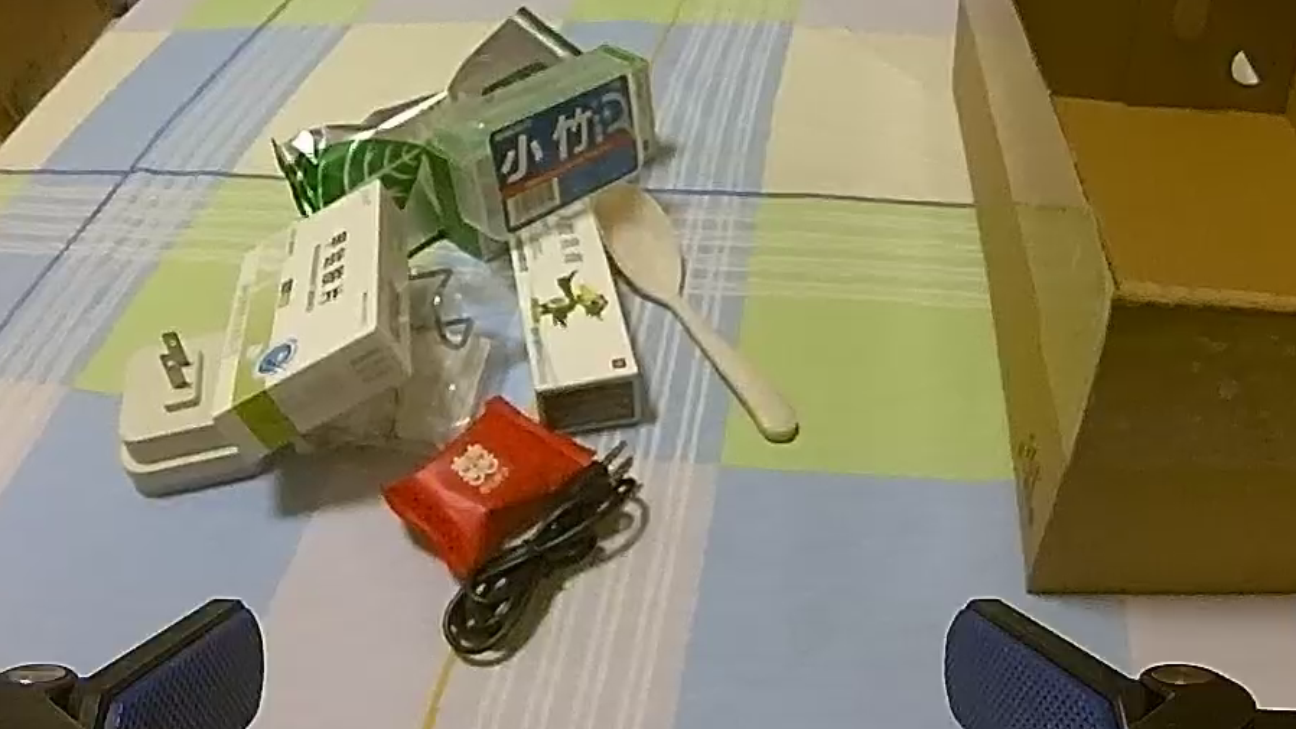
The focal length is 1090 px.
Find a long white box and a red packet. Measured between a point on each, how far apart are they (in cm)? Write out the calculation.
Long white box: pixel (585, 326), depth ~ 41.0 cm
Red packet: pixel (487, 481), depth ~ 36.7 cm
Gap in the image plane ~ 6.3 cm
Depth gap = 41.0 - 36.7 = 4.3 cm
Total distance = sqrt(gap in the image plane**2 + depth gap**2) = sqrt(6.3**2 + 4.3**2) = 7.6 cm
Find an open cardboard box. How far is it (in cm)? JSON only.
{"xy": [1277, 247], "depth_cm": 44.1}
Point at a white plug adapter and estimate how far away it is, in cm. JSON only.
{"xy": [188, 428], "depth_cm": 38.5}
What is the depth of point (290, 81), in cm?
63.1
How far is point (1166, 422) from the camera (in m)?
0.270
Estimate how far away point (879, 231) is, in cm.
47.5
